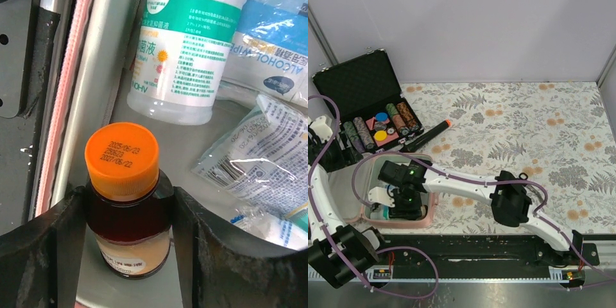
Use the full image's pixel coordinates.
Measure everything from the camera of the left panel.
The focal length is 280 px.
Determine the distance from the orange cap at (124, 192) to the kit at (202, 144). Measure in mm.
96
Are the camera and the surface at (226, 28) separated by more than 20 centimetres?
Nope
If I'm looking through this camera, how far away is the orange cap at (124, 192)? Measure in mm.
107
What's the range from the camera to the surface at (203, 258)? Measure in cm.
7.8
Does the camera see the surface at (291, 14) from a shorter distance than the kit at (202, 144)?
Yep
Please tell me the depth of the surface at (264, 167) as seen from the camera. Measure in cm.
17.0
